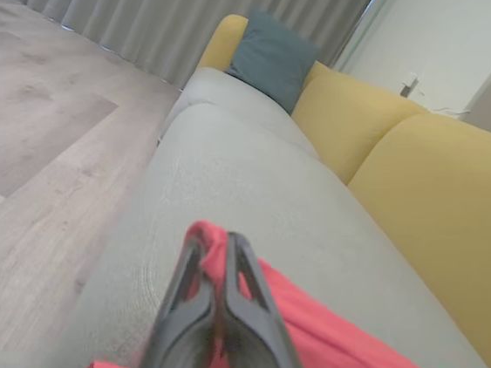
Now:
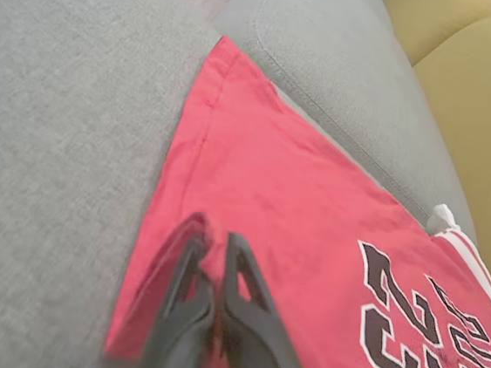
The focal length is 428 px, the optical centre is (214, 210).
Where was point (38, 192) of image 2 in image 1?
out of view
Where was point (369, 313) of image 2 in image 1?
out of view
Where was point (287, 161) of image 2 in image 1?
out of view
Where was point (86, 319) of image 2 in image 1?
out of view
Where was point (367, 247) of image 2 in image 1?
out of view
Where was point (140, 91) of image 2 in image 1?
out of view
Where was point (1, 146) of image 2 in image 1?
out of view
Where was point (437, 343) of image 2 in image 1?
out of view
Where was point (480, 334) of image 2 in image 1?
out of view
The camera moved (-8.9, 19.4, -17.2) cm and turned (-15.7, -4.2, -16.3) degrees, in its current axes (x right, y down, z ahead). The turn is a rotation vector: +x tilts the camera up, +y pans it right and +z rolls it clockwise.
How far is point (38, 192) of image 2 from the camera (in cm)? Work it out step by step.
Same point in image 1: out of view, so can't triangulate
Depth by eye ≈ 15.3 cm
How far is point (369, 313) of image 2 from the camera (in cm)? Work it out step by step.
Same point in image 1: out of view, so can't triangulate
Depth by eye ≈ 24.0 cm
